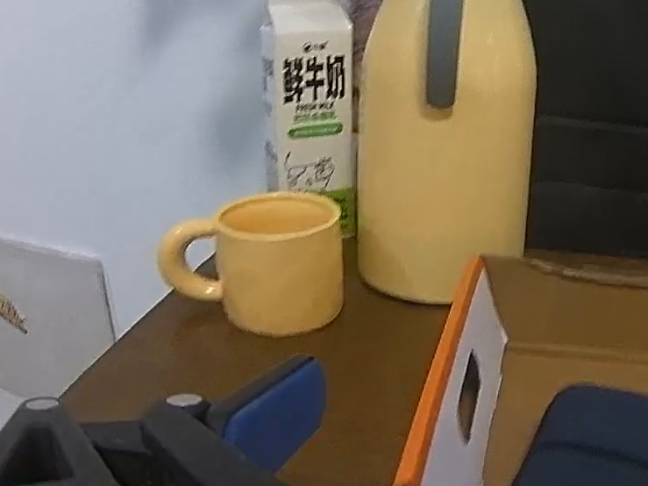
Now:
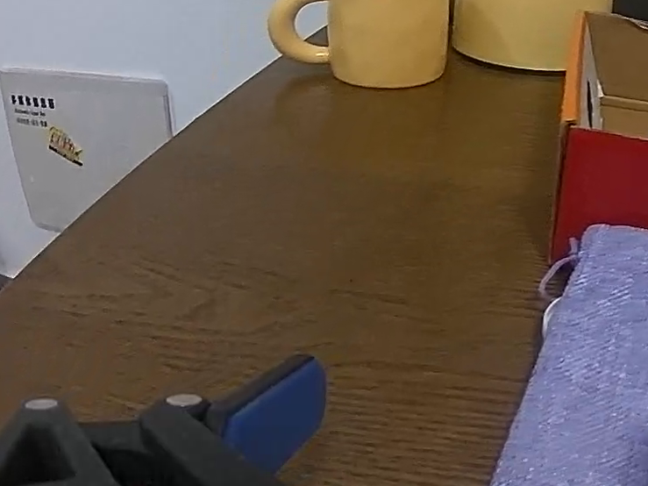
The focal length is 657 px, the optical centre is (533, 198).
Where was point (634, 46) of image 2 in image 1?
[537, 291]
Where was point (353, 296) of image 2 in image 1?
out of view
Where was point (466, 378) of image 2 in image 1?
out of view
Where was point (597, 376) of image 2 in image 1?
out of view
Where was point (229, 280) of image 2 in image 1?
out of view
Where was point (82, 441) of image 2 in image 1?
on the gripper
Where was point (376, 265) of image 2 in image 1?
out of view
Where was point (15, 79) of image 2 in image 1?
out of view
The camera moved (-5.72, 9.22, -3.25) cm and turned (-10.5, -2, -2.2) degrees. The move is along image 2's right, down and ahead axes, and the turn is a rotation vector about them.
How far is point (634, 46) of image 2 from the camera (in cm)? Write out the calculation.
Same point in image 1: (537, 291)
Lens distortion: small
With the camera's turn undone = (537, 291) rotated by (10.5, 2, 2.2) degrees = (559, 171)
Shift in y = 171 - 46 = 125 px
Pixels from centre = 171 - 198 = -27 px
Depth = (focal length × move down - pixels from centre × move ahead) / shift = (657 × 9.22 - (-27) × (-3.25)) / 125 = (6057.54 - 87.75) / 125 = 5969.79 / 125 = 47.8 cm
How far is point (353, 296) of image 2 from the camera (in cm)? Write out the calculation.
Same point in image 1: out of view, so can't triangulate
Depth ≈ 27.0 cm
